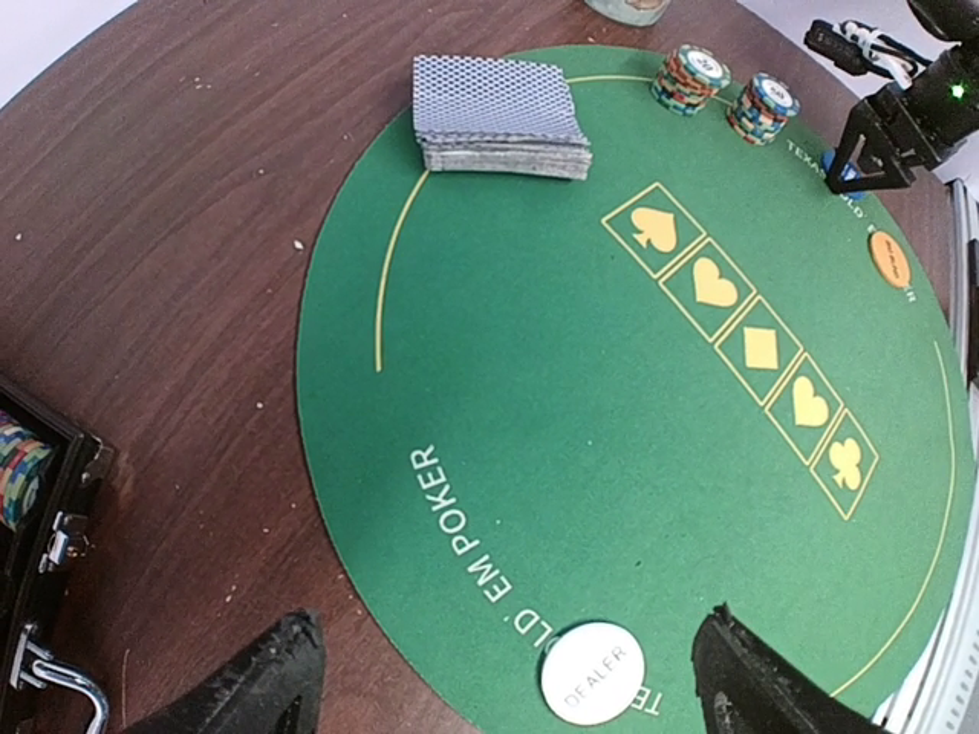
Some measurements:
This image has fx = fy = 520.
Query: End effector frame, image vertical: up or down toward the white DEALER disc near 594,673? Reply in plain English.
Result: Shift down, then it points at the white DEALER disc near 594,673.
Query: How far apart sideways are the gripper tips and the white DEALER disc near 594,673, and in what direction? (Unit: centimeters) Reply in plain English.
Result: Best guess: 3.7 centimeters to the right.
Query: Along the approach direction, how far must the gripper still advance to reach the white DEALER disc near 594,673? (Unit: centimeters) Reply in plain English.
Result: Approx. 6.3 centimeters.
